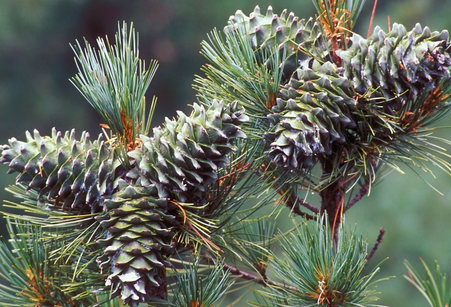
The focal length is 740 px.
### How far is the pine branch at (376, 244) from where the picture was taken? Give it in mm.
802 mm.

### How far is the thin stem at (256, 277) from where the picture was taken? Give it in mm.
827 mm.

### How far is the green pine cone at (136, 242) from where the picture was taken? Give it in mm.
653 mm.

### How far is the surface at (99, 213) from where the picture was taken? Give it in mm.
681 mm.

